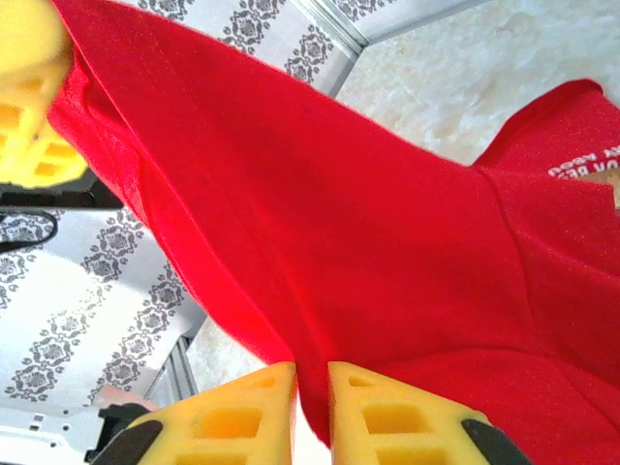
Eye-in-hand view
### Tell me which of pixel <92, 152> and pixel <166, 314> sits nearer to the lens.
a: pixel <92, 152>
b: pixel <166, 314>
a

### How far off is pixel <6, 262> from whoever took this picture?
a: 128.6 cm
b: 63.9 cm
c: 31.7 cm
b

### In this image, which is closer: pixel <321, 448> or pixel <198, 404>?
a: pixel <198, 404>
b: pixel <321, 448>
a

### Distance of pixel <535, 22> from the lens?
a: 41.7 cm
b: 77.0 cm
a

### In this picture, how far from the camera is pixel <360, 441>?
a: 26.4 cm
b: 9.6 cm
c: 15.9 cm
d: 5.8 cm
d

